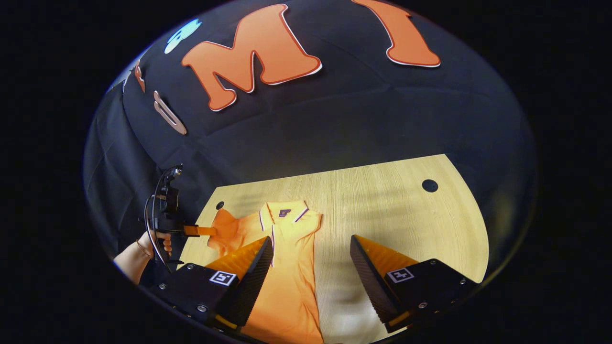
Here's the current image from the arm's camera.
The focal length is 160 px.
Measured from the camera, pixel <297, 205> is 47 cm away.
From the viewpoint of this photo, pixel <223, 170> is 64 cm away.
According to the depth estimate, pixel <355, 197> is 43 cm from the camera.
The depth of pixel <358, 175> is 49 cm.
